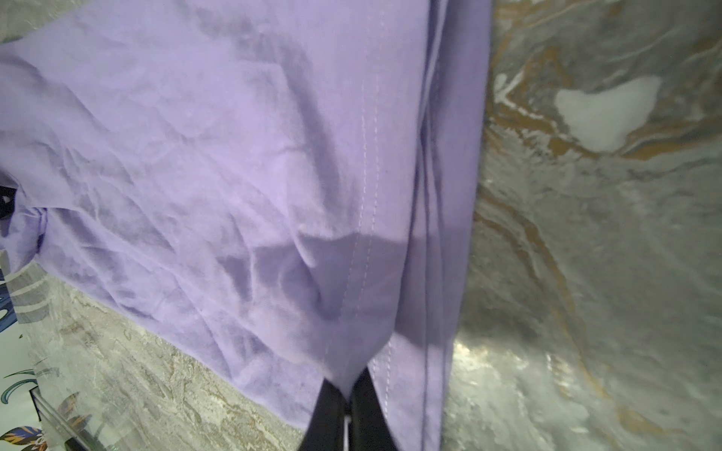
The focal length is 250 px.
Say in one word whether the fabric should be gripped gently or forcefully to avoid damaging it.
Gently

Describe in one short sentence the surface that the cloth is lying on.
The cloth is lying on a grey, marble-patterned surface with brownish veins.

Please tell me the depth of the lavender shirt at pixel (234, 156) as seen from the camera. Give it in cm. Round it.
11

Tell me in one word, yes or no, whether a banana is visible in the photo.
No

